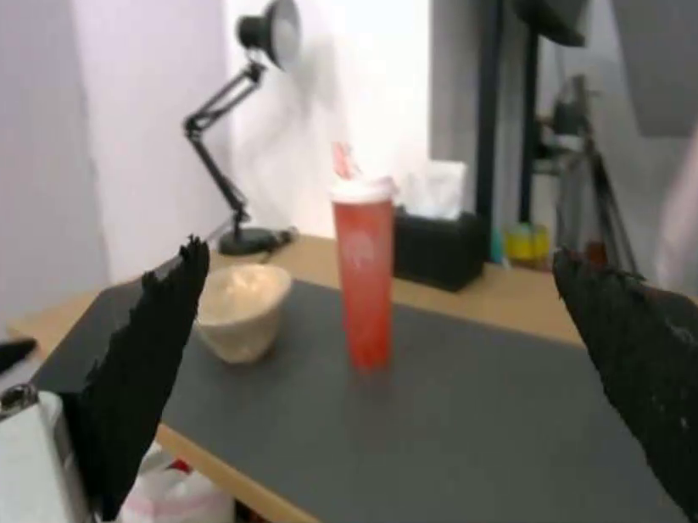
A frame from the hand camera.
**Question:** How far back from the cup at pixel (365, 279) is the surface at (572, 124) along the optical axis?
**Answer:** about 175.3 cm

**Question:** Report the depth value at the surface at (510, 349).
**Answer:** about 58.1 cm

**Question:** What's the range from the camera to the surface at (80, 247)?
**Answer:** about 119.3 cm

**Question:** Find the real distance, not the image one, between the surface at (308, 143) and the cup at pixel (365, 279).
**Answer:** about 71.1 cm

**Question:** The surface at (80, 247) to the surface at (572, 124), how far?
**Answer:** about 235.6 cm

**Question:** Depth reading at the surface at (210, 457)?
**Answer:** about 42.5 cm

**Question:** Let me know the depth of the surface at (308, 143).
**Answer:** about 116.0 cm

